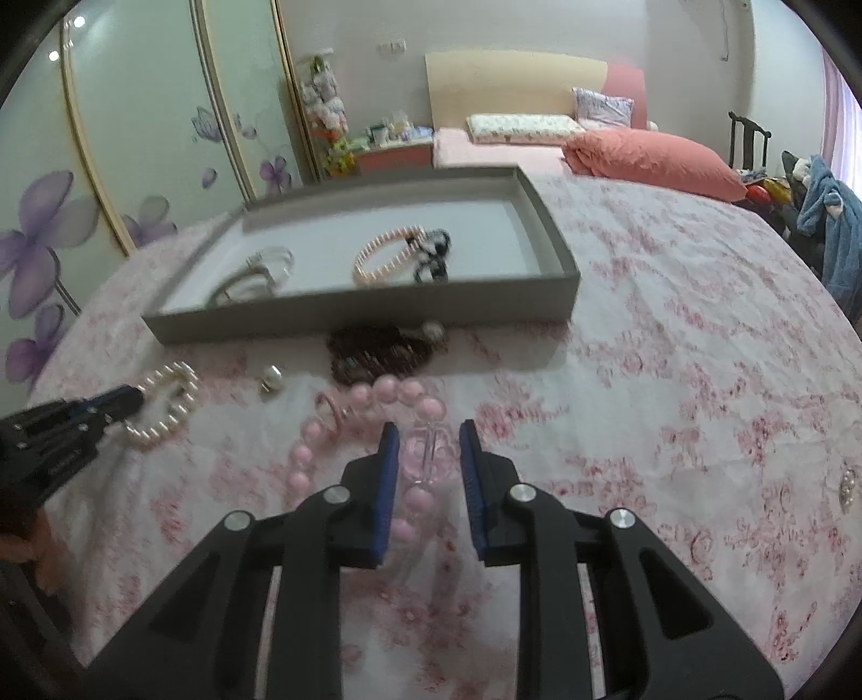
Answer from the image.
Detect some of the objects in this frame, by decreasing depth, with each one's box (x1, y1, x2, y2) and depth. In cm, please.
coral pink pillow: [563, 129, 746, 202]; 79.7 cm
pink pearl bracelet: [353, 226, 427, 284]; 24.7 cm
silver bangle: [206, 247, 294, 308]; 24.3 cm
dark brown hair tie: [326, 322, 445, 386]; 17.8 cm
pearl earring: [261, 365, 285, 394]; 17.1 cm
pink pearl bracelet: [288, 375, 458, 543]; 12.9 cm

